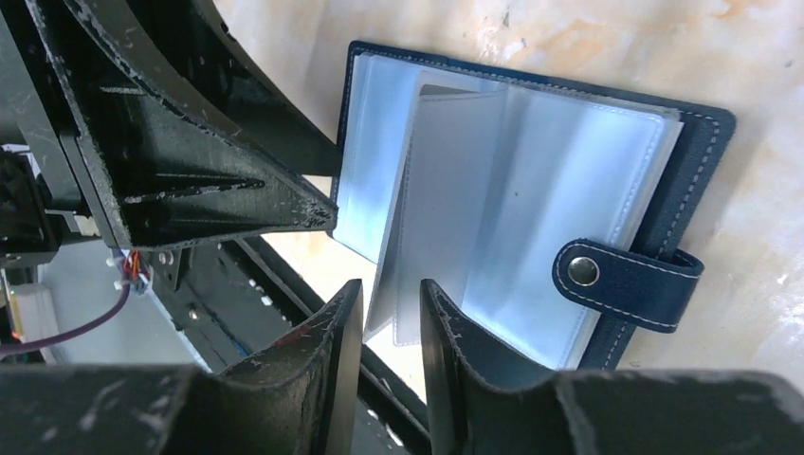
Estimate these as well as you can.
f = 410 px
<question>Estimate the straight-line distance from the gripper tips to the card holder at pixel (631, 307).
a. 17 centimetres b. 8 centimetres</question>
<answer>b. 8 centimetres</answer>
